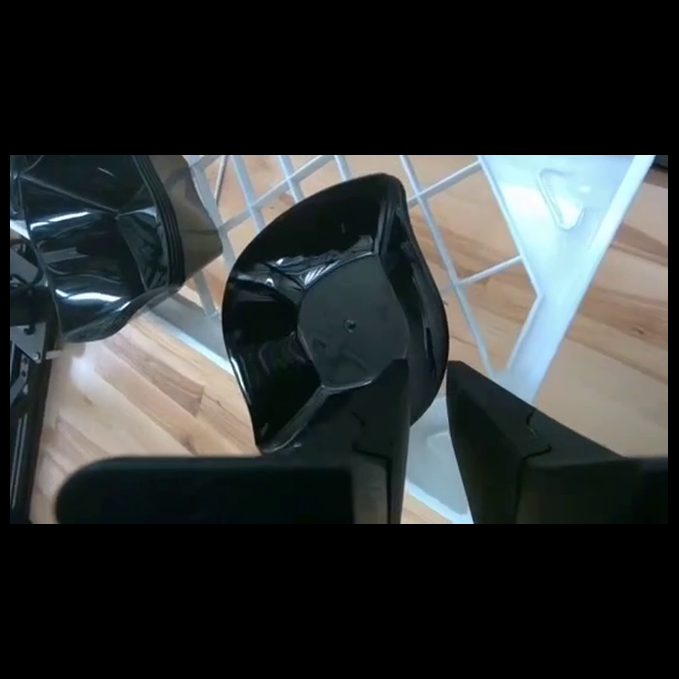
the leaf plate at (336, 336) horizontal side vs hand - Left
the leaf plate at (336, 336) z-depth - 13.6 cm
